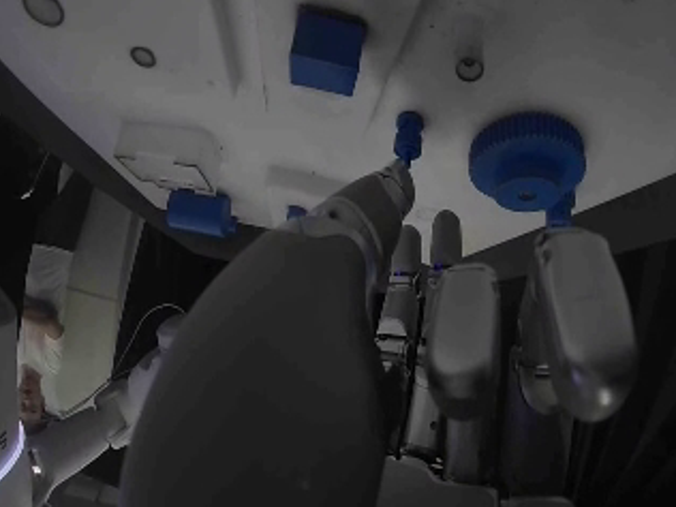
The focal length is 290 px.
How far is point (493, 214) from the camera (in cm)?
20.5
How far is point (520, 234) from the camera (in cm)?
22.1
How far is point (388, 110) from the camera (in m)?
0.13
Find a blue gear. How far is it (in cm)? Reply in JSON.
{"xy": [523, 161], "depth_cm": 11.3}
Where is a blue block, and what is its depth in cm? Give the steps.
Position in the image: (328, 48)
Opposite edges: (318, 89), (334, 14)
Size in pixels = √((334 - 318)² + (89 - 14)²) = 77 px
Real size ≈ 2.1 cm
Distance = focal length · real size / size in pixels = 290 · 2.1 / 77 = 7.9 cm
